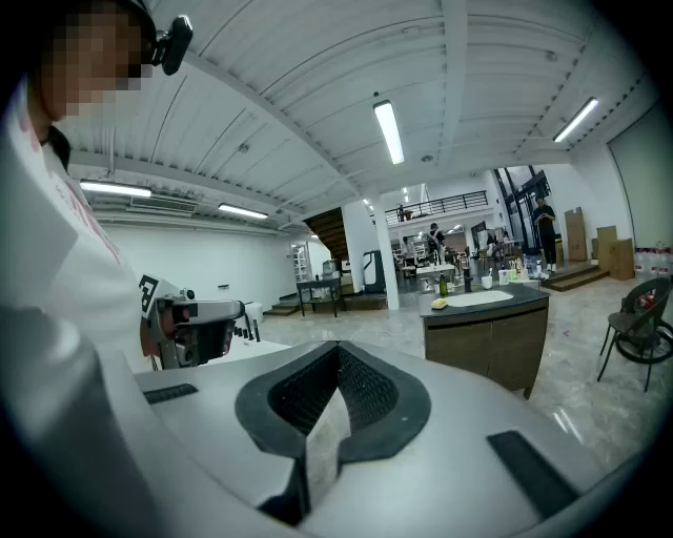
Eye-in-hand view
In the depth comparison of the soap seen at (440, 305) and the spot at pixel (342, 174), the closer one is the soap seen at (440, 305).
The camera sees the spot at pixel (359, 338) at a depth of 2.19m.
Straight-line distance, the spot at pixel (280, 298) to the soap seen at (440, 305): 5.05m.
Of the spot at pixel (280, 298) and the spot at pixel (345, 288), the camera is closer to the spot at pixel (345, 288).
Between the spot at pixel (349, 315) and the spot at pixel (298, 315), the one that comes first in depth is the spot at pixel (349, 315).
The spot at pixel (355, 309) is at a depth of 3.65m.
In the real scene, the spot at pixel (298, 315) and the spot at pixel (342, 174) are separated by 3.40m, point to point.
